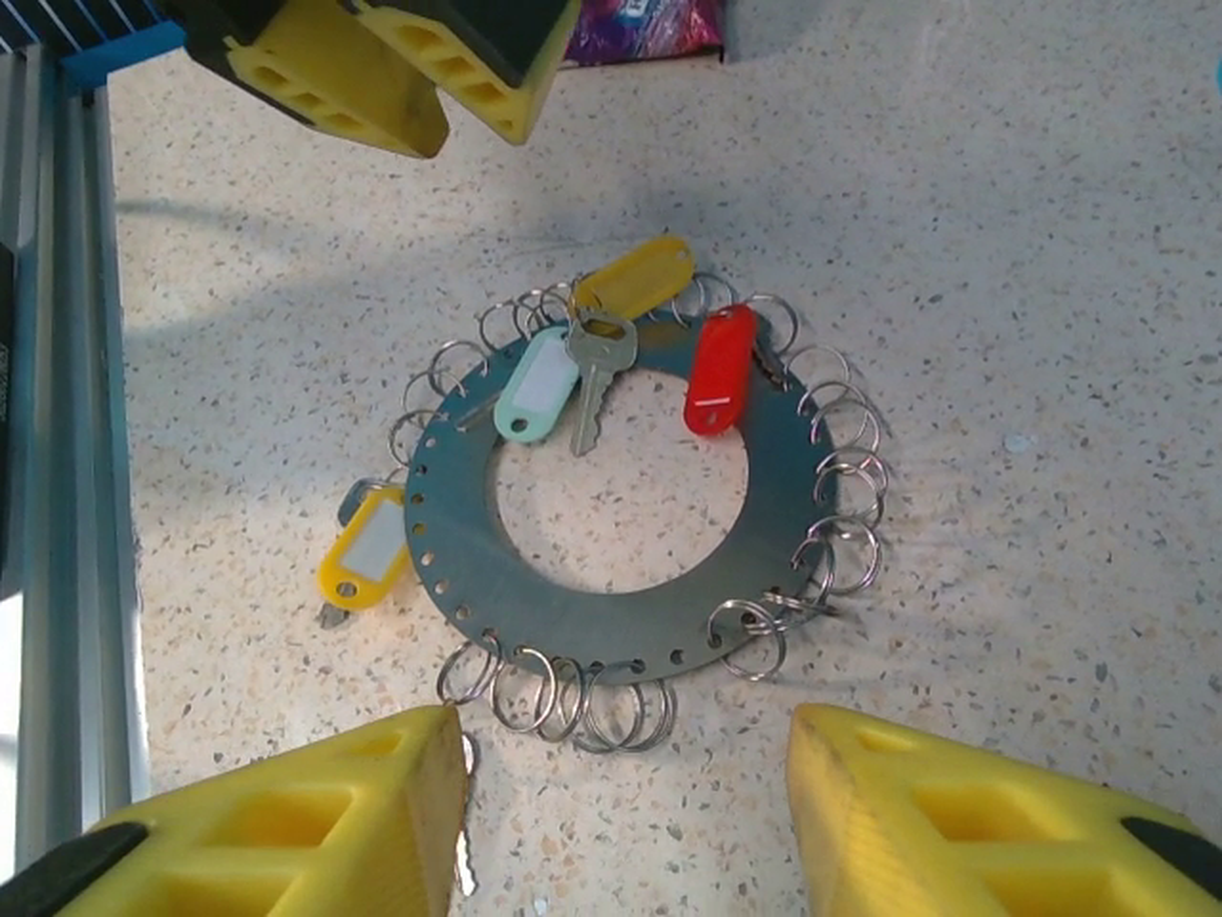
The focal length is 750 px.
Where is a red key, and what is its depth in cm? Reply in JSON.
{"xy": [715, 405], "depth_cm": 24.1}
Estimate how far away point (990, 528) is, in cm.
22.0
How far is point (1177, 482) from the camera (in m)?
0.219
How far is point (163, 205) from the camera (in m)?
0.367
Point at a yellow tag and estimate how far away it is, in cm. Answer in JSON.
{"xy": [358, 572], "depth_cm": 22.7}
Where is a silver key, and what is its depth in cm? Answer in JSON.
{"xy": [600, 358], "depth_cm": 26.4}
